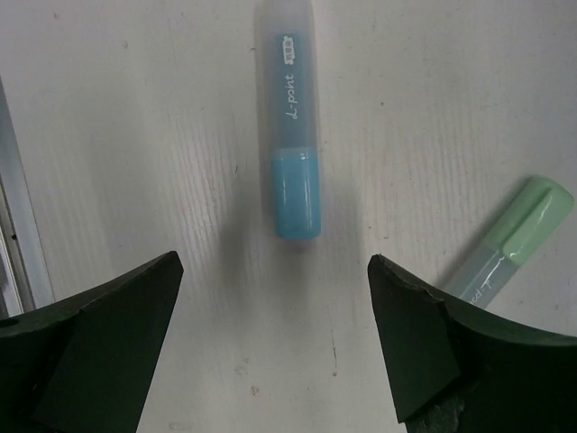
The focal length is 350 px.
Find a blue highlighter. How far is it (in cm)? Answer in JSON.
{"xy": [287, 20], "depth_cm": 17.4}
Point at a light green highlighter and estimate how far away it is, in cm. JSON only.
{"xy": [544, 203], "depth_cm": 17.2}
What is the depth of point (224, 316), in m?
0.201
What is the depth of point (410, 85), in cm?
17.9
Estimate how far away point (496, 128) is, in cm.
18.2
